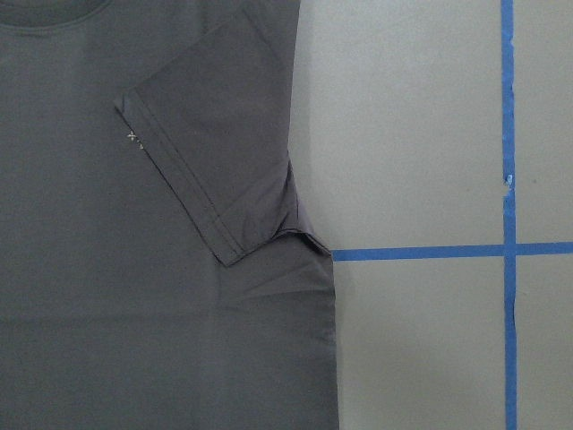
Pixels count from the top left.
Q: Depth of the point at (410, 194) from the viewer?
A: Roughly 353 mm.
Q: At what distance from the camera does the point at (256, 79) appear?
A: Roughly 350 mm.
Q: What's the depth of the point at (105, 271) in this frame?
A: Roughly 366 mm.
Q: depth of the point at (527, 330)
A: Roughly 353 mm.
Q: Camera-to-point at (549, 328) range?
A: Roughly 352 mm.
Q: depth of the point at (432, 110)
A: Roughly 350 mm.
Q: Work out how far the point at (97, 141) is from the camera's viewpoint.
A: Roughly 363 mm.
